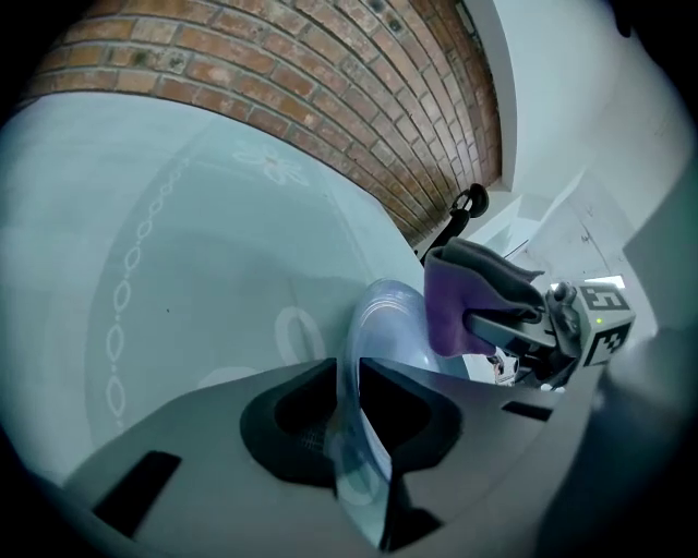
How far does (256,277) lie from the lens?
0.407 feet

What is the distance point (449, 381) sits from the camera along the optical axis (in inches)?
2.49

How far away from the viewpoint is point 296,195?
0.235 meters

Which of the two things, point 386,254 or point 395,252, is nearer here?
point 386,254

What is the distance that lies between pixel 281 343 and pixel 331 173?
469 millimetres

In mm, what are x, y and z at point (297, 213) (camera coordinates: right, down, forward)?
(-72, -89, 211)

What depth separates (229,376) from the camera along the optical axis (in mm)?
75

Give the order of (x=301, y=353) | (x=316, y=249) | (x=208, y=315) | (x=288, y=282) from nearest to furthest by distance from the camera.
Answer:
1. (x=208, y=315)
2. (x=301, y=353)
3. (x=288, y=282)
4. (x=316, y=249)

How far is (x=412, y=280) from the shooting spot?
36.6 cm

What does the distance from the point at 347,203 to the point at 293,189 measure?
0.153 metres

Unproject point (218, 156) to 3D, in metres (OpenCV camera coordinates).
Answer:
(-0.182, -0.169, 0.161)

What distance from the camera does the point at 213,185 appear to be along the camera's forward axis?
5.30 inches

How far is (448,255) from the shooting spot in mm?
129

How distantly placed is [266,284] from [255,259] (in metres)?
0.026

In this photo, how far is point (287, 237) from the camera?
0.571 feet

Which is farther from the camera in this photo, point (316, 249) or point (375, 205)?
point (375, 205)

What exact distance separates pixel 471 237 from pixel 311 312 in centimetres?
121.1
